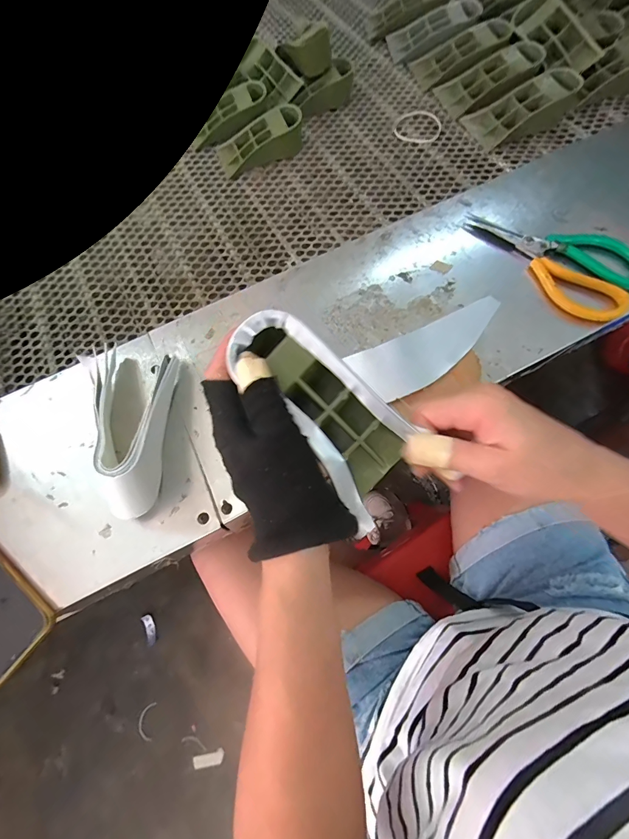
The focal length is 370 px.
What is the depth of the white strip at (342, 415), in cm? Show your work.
Edge pixels: (230, 336), (379, 525)
Actual span ≈ 15.5 cm
Span in pixels = √((379 − 230)² + (525 − 336)²) = 241 px
Depth = focal length × actual span ÷ span in pixels = 370 × 15.5 ÷ 241 = 23.8 cm
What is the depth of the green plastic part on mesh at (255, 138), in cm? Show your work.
Edge pixels: (218, 155), (302, 125)
Actual span ≈ 12.8 cm
Span in pixels = √((302 − 218)² + (155 − 125)²) = 89 px
Depth = focal length × actual span ÷ span in pixels = 370 × 12.8 ÷ 89 = 53.2 cm
